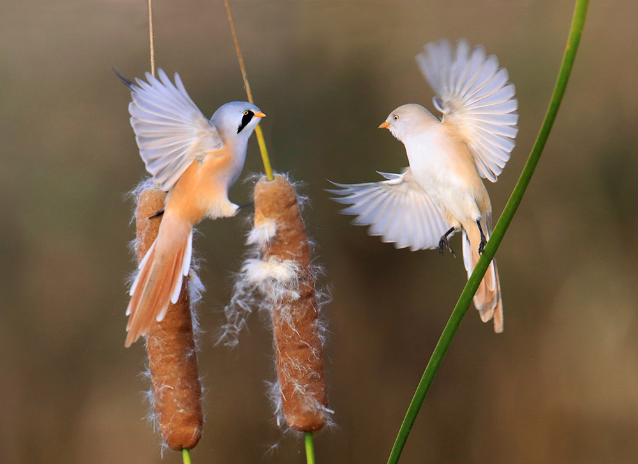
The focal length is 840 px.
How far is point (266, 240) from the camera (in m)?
0.435
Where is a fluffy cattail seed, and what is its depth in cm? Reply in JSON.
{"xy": [171, 347], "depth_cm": 44.6}
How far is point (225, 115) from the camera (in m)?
0.445
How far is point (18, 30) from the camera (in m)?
0.620
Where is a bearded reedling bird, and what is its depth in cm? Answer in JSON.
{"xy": [446, 164], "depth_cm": 46.5}
